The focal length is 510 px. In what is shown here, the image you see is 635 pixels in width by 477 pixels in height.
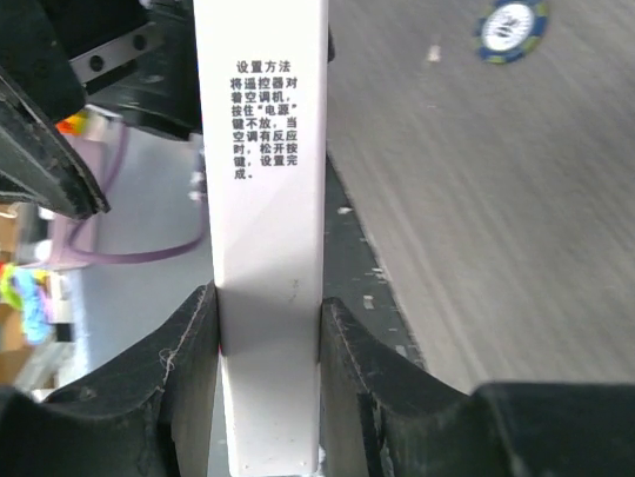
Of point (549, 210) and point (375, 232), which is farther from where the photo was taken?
point (375, 232)

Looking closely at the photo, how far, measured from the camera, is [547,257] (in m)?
0.26

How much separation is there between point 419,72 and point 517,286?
5.95 inches

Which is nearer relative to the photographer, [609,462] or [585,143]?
[609,462]

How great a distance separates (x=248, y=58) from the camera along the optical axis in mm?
112

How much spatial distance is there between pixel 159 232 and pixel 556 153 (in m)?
0.42

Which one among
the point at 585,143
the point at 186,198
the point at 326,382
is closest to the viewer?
the point at 326,382

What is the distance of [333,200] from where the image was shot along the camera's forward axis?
374 mm

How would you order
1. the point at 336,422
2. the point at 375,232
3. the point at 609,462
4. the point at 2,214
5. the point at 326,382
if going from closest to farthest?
the point at 609,462 < the point at 336,422 < the point at 326,382 < the point at 375,232 < the point at 2,214

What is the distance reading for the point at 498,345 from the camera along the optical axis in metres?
0.27

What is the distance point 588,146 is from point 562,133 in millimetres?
15

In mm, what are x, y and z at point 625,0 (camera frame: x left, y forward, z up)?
(-146, 251, 113)

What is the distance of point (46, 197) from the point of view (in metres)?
0.13

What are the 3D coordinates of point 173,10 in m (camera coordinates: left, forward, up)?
(0.095, 0.327, 0.149)

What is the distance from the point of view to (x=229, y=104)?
11.6cm

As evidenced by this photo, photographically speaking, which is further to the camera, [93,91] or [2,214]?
[2,214]

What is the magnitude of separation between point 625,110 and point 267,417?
0.21 meters

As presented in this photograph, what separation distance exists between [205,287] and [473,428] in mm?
105

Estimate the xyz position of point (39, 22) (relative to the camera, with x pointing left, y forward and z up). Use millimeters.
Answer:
(93, 163, 72)

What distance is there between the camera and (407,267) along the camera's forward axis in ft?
1.05

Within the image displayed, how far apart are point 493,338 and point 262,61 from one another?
0.21 m

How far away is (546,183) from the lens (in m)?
0.27

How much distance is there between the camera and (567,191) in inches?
10.18
